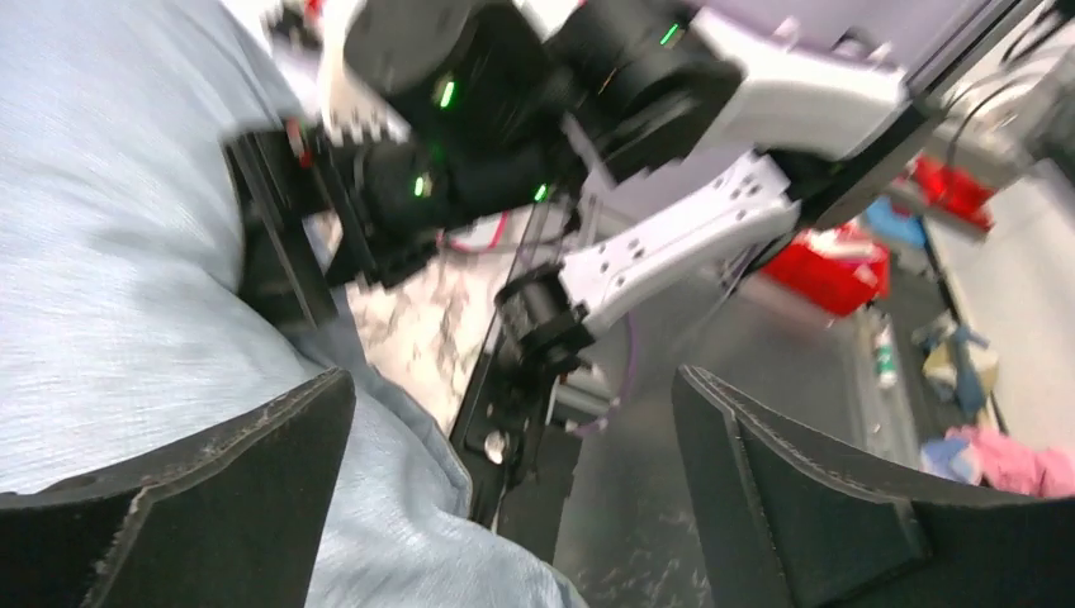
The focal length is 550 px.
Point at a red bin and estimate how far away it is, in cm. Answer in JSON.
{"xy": [837, 271], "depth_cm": 78.1}
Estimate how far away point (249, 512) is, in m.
0.093
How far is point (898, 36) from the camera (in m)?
0.509
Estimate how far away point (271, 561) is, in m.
0.101
